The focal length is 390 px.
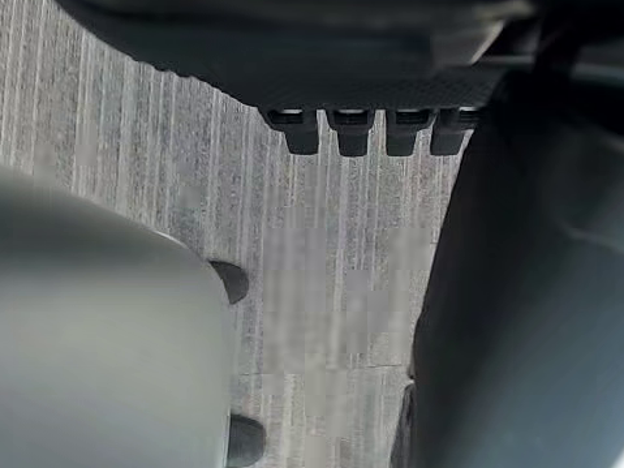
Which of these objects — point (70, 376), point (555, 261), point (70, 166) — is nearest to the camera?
point (555, 261)

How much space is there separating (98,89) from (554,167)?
64.4 cm

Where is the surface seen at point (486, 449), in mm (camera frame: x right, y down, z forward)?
(27, 34, 58)

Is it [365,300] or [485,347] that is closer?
[485,347]

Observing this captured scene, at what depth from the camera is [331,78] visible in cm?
6.2

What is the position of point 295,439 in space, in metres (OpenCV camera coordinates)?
(-0.024, 0.330, 0.642)

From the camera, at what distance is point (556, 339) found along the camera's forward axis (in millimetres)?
48

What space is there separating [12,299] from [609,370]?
200 mm

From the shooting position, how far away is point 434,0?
0.146 ft

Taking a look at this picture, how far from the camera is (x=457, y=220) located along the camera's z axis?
5.8cm

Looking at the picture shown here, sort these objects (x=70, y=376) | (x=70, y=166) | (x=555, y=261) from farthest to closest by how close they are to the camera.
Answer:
(x=70, y=166) → (x=70, y=376) → (x=555, y=261)

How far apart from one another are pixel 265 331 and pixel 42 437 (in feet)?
1.607

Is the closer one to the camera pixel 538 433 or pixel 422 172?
pixel 538 433

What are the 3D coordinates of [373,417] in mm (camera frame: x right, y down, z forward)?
(108, 319, 674)

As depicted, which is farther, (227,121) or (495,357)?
(227,121)

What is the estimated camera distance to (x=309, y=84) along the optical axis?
0.066 meters

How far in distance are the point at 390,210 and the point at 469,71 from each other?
2.079 feet

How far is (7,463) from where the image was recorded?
0.431 ft

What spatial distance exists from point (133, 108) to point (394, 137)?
1.770ft

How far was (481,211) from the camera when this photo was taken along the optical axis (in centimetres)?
5.2

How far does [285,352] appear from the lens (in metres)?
0.637

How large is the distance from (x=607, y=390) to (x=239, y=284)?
58.5 cm

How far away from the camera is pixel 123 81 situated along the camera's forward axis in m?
0.578
